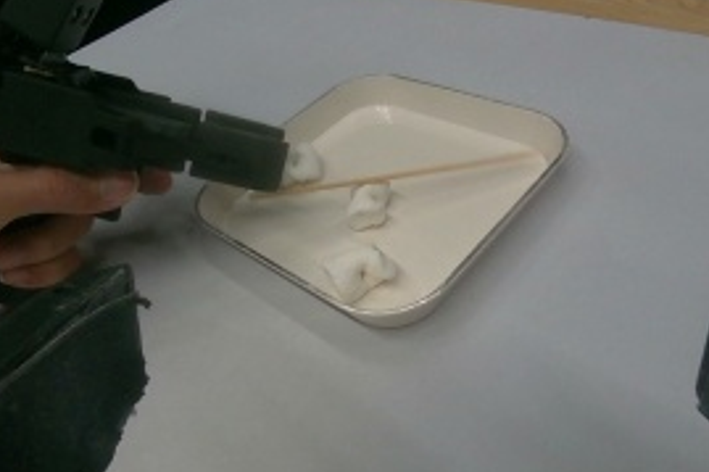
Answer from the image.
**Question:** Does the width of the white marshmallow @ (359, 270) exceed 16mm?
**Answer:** Yes.

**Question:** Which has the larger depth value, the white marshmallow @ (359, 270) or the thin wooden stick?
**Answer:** The thin wooden stick.

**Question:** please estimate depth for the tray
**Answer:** 342mm.

